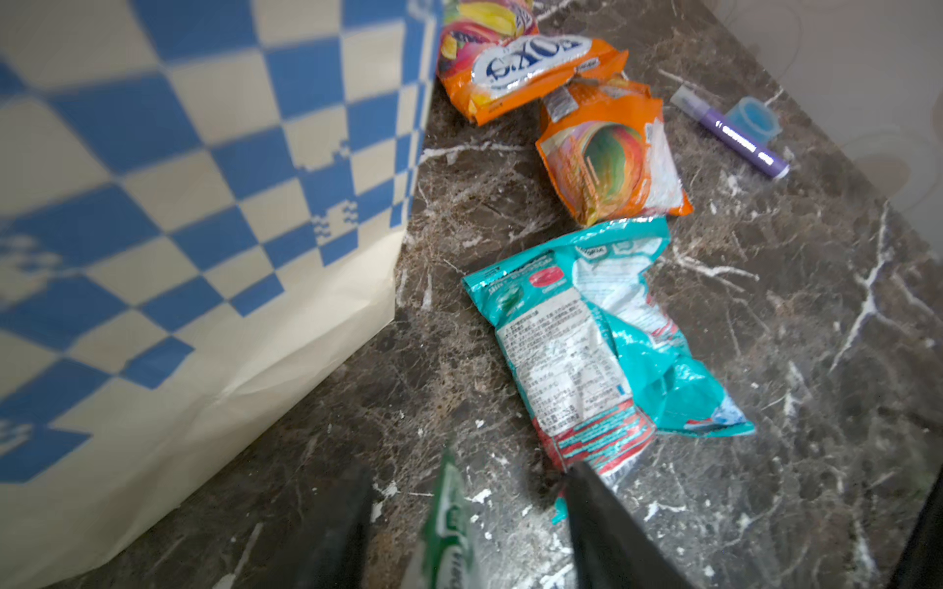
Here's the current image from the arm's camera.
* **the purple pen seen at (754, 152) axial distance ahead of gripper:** 29.1 cm
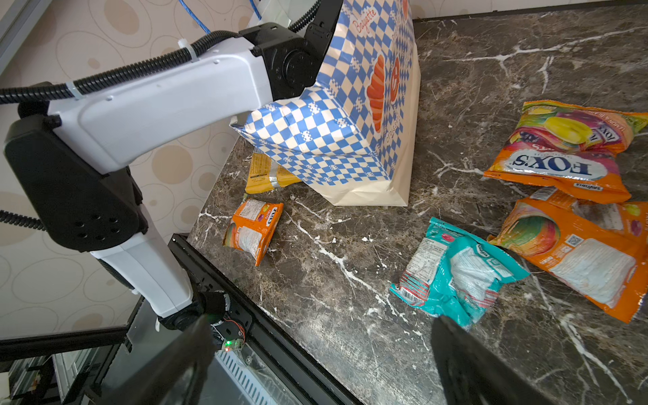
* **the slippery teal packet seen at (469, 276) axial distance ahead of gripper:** 17.4 cm
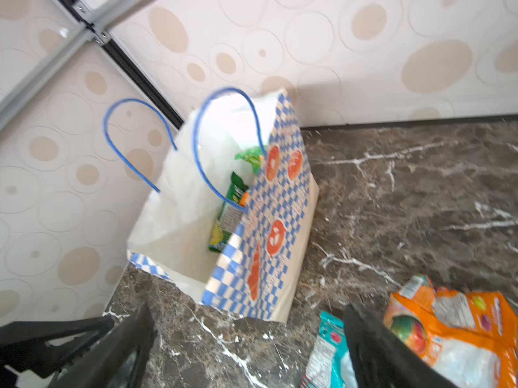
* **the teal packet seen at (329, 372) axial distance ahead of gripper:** 11.2 cm
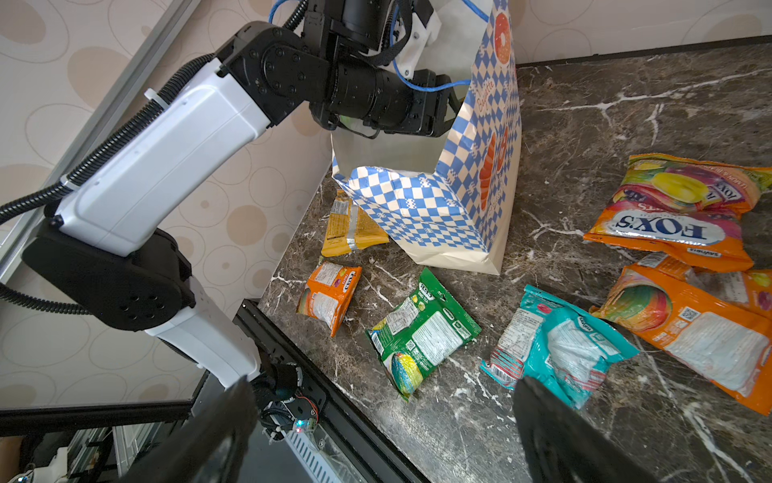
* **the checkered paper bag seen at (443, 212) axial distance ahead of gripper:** 20.6 cm
